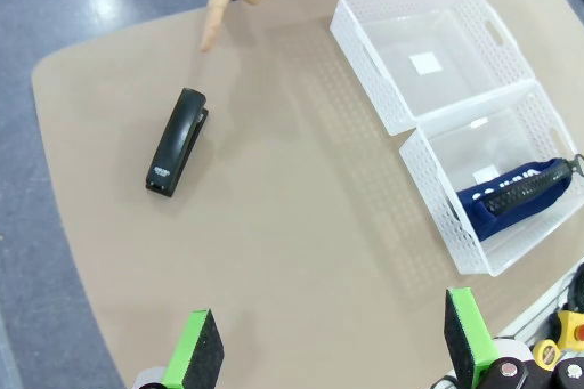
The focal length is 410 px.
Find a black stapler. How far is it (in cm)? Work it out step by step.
Position in the image: (189, 114)
Edge pixels: (155, 191), (198, 92)
Size in the image = sqrt((198 - 155)**2 + (191 - 92)**2) = 108 px
Physical size ~ 11.9 cm
Distance from the camera = focal length * physical size / size in the image = 410 * 11.9 / 108 = 45.2 cm
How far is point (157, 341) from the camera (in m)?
0.412
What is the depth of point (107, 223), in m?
0.434
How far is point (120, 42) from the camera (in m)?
0.501
